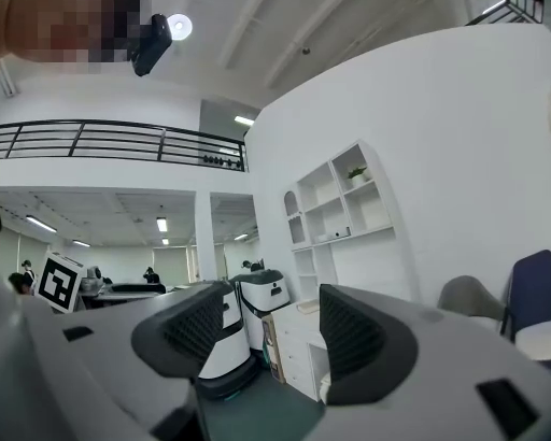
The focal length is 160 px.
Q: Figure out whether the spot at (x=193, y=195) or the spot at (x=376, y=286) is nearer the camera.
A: The spot at (x=376, y=286) sits closer.
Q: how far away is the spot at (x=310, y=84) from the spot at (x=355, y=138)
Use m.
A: roughly 1.08 m
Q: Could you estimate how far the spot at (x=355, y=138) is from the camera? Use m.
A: Close to 1.27 m.
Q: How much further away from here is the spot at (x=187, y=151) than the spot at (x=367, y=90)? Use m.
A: Approximately 1.50 m.
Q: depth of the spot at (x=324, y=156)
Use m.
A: The camera is 1.57 m from the spot at (x=324, y=156).
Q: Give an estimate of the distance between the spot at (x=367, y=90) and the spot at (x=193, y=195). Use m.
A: Approximately 2.67 m.
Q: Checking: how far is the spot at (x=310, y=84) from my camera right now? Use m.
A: Somewhere near 1.64 m.
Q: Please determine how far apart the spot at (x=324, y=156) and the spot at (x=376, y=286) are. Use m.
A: It comes to 1.32 m.
